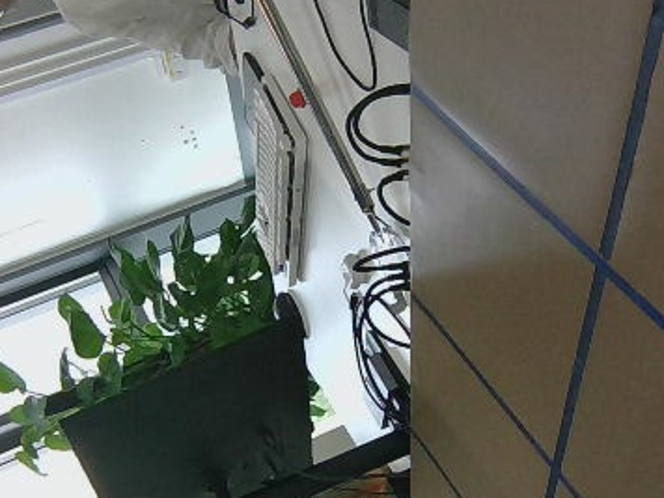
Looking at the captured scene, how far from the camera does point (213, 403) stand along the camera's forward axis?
3.628 feet

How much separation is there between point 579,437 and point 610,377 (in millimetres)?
89

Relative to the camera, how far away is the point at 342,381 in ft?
5.144

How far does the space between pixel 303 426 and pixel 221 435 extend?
137mm

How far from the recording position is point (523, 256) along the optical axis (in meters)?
0.641

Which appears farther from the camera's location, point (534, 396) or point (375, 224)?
point (375, 224)

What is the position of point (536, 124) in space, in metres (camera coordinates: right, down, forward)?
(0.131, -0.080, 0.566)

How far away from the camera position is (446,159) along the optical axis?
2.295 feet

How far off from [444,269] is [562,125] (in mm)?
260

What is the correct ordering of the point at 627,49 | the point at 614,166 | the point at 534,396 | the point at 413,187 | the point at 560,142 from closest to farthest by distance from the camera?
the point at 627,49 < the point at 614,166 < the point at 560,142 < the point at 534,396 < the point at 413,187

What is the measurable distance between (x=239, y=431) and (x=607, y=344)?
69.4 cm

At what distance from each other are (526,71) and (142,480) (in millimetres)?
804

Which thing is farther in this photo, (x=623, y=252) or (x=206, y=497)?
(x=206, y=497)

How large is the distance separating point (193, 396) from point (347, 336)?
416mm

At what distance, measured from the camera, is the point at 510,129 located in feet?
1.954

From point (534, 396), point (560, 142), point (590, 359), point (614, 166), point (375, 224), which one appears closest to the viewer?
point (614, 166)

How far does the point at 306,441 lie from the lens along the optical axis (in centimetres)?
127.1

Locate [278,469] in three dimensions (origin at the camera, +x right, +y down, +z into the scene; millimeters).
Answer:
(-80, 329, 1278)

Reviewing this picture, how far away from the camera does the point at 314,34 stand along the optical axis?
1073mm

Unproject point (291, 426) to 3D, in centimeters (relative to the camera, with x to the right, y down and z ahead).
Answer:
(-5.7, 25.3, 122.5)

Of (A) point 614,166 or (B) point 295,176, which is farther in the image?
(B) point 295,176

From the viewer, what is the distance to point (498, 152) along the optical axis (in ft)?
2.042

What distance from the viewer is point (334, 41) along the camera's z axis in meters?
1.026
